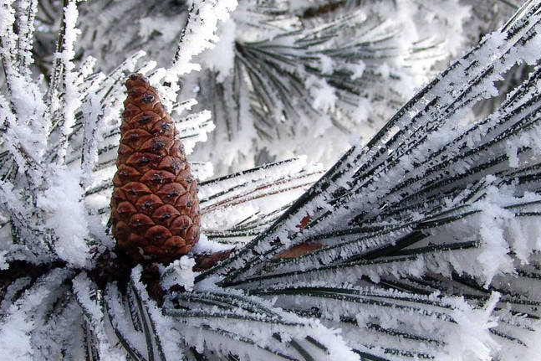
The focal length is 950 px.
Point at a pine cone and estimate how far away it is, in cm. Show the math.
Pixel: (151, 183)
Edge pixels: (140, 75), (161, 261)
Apparent size = sqrt((161 - 140)^2 + (261 - 75)^2) = 187 px
Real size ≈ 6.3 cm
Depth = focal length * real size / apparent size = 950 * 6.3 / 187 = 32.0 cm
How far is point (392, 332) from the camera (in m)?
0.278
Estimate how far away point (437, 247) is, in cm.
28.2
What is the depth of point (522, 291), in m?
0.291
